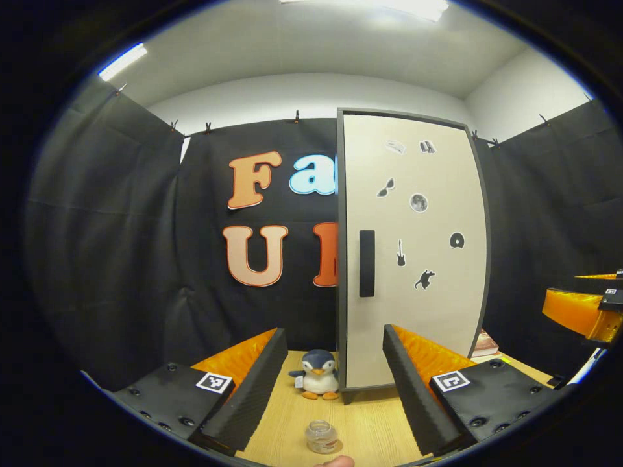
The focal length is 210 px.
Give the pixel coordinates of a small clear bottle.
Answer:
(322, 436)

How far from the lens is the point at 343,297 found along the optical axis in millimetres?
407

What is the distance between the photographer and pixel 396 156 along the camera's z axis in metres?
0.408

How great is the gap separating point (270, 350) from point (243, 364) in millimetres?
24

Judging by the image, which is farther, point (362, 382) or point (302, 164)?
point (302, 164)

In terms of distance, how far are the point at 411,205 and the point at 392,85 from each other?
1.476 metres

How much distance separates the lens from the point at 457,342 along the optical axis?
1.182 ft

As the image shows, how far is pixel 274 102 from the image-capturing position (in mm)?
1070

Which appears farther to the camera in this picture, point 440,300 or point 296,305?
point 296,305

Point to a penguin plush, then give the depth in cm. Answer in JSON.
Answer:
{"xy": [317, 375], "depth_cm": 46.7}

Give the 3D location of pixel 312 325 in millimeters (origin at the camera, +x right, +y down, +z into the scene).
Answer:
(-4, 472, 851)

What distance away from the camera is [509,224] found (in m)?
0.777

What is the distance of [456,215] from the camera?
1.252ft

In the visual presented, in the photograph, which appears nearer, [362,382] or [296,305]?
[362,382]

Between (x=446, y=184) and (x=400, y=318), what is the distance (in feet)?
1.181

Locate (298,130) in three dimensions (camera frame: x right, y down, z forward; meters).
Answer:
(-0.085, -0.631, 0.999)

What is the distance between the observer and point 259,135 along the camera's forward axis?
1005 mm

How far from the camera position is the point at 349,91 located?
110.4 centimetres

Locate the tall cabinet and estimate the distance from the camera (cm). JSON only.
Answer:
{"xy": [419, 305], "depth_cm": 38.1}

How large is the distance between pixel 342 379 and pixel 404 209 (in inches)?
19.18
